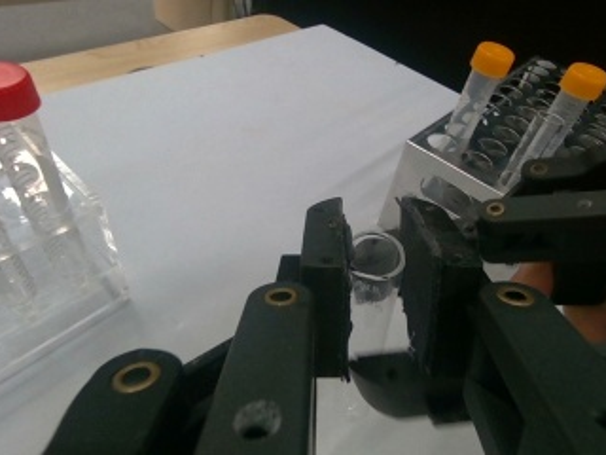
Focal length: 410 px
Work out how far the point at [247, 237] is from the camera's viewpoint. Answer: 273 mm
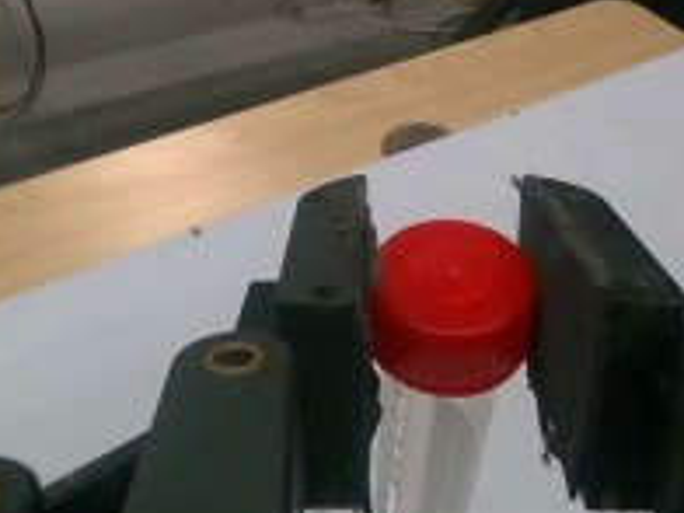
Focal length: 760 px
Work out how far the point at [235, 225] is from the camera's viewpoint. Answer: 377 mm
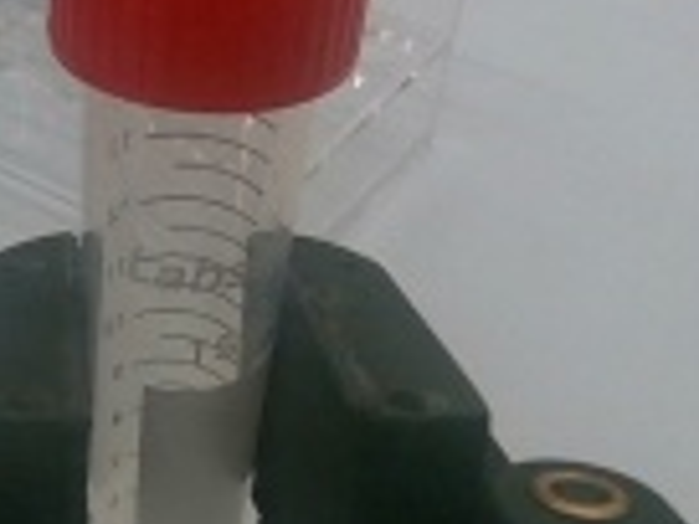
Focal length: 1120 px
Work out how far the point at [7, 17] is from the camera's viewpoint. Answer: 276 mm
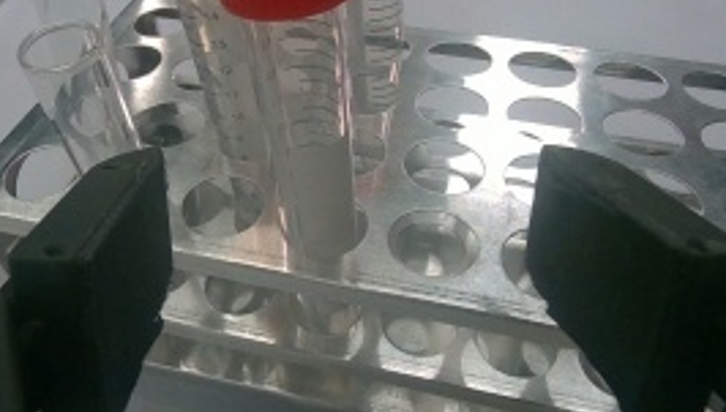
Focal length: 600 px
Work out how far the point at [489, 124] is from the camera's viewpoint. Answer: 153 mm
